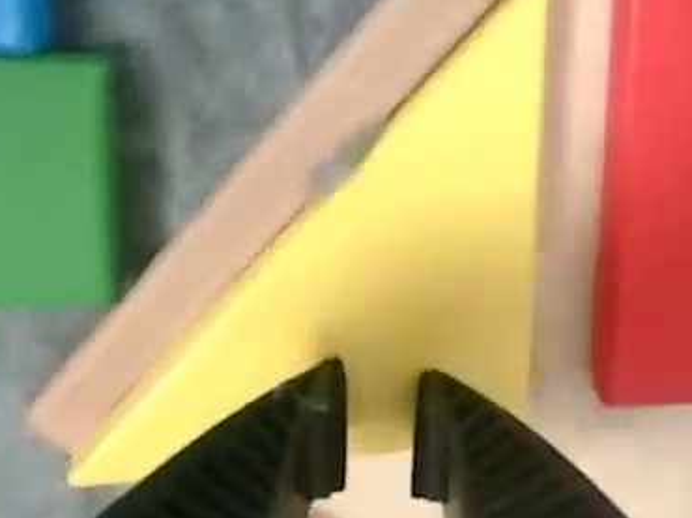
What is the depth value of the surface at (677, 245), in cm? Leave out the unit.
11.0
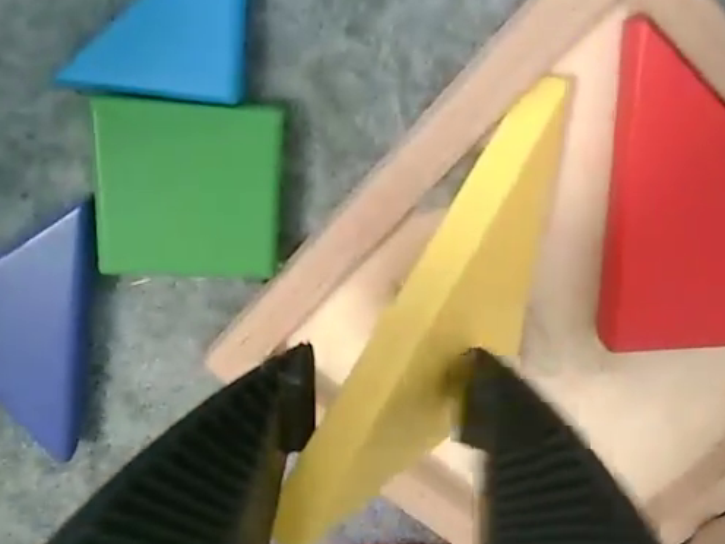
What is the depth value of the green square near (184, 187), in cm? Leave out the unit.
12.8
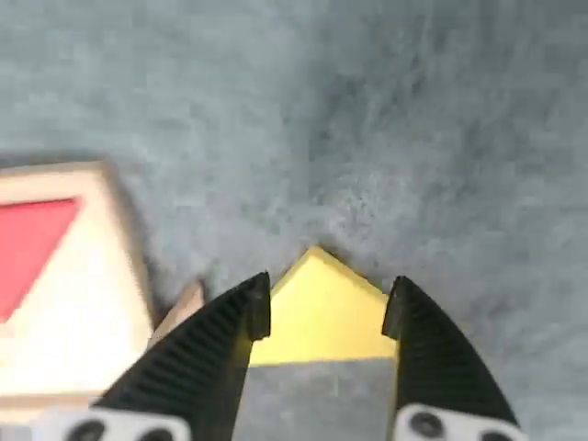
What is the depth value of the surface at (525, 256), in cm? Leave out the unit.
15.5
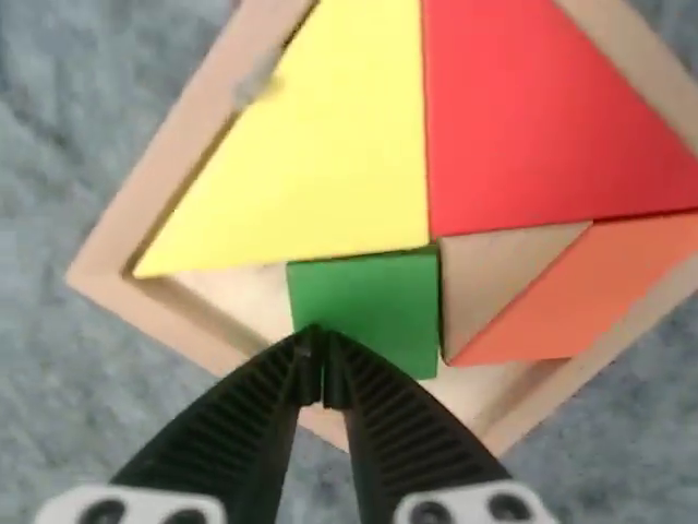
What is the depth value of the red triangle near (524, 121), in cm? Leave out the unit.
10.1
